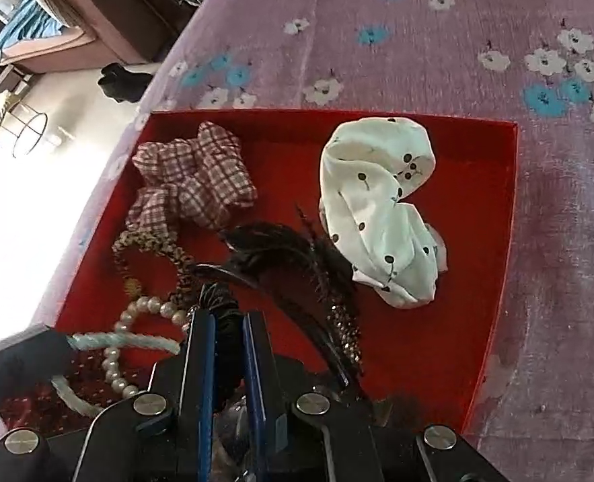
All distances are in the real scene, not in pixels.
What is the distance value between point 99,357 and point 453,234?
0.21 metres

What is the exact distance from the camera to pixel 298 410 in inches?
3.20

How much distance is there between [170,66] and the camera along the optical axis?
1.078 ft

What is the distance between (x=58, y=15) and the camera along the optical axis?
1370 mm

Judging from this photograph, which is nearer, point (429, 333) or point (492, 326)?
point (492, 326)

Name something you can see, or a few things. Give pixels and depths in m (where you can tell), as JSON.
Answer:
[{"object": "plaid scrunchie", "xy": [192, 175], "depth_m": 0.242}, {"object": "white dotted scrunchie", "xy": [383, 209], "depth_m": 0.149}, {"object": "red tray", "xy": [494, 236], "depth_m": 0.185}, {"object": "black feathered hair clip", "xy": [282, 255], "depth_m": 0.202}, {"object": "pale green bead bracelet", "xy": [127, 339]}]

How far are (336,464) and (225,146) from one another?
202 millimetres

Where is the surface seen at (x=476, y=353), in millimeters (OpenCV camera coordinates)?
(82, 50, 169)

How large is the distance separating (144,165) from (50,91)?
254.9cm

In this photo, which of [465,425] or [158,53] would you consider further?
[158,53]

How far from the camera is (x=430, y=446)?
0.237 ft

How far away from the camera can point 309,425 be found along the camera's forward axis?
7.7 centimetres

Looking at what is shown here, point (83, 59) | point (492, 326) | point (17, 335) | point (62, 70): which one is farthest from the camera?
point (62, 70)

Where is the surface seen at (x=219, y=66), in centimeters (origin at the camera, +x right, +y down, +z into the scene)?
(-5.9, -14.1, 30.8)

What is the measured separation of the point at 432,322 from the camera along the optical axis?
0.598 ft

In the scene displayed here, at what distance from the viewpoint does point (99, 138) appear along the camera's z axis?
5.532ft

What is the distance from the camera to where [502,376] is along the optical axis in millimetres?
163

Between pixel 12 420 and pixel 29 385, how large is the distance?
10.9 cm
